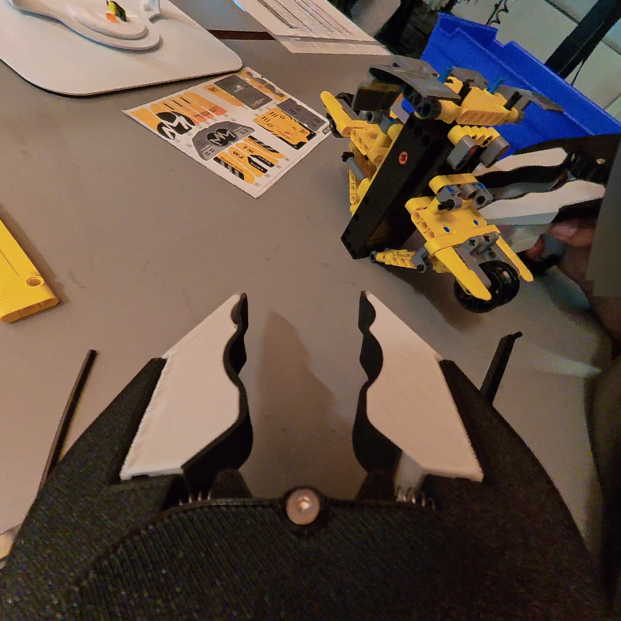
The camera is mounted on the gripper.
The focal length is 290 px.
Depth of the spot at x=411, y=396 from the viewer? 7.8 cm
How far away does the spot at x=174, y=111 sit from the point where this was shot? 26.8 cm
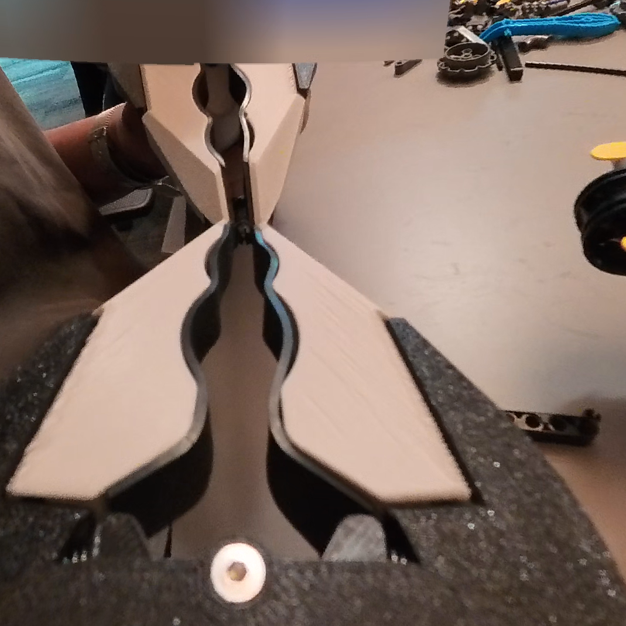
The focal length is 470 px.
Depth of the spot at x=233, y=399 from the viewer? 21.3 cm
How far away does the spot at x=269, y=104 sit from the point where this was shot? 17.1 cm
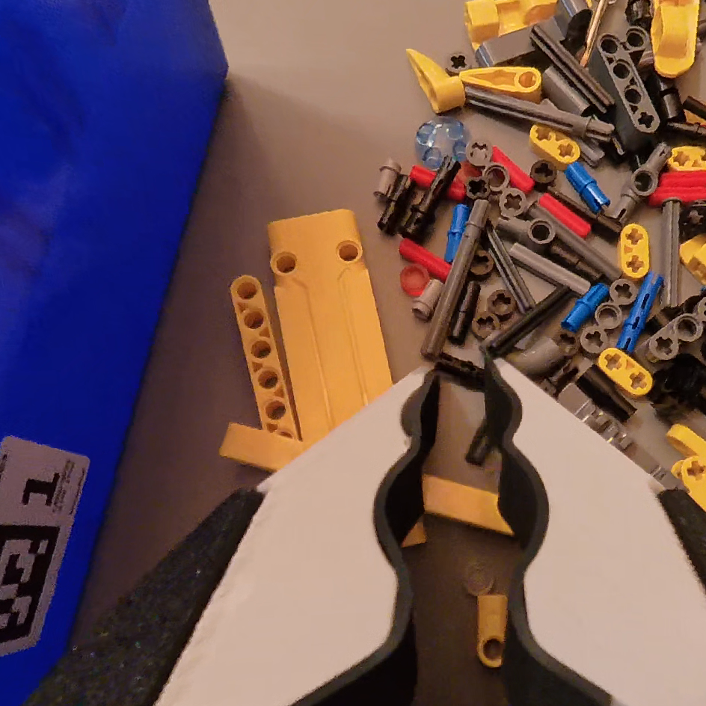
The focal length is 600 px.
Depth of the spot at x=271, y=281 from the viewer? 17.2 cm
How far away does the spot at x=82, y=665 sit from the point where this was shot? 7.2 cm
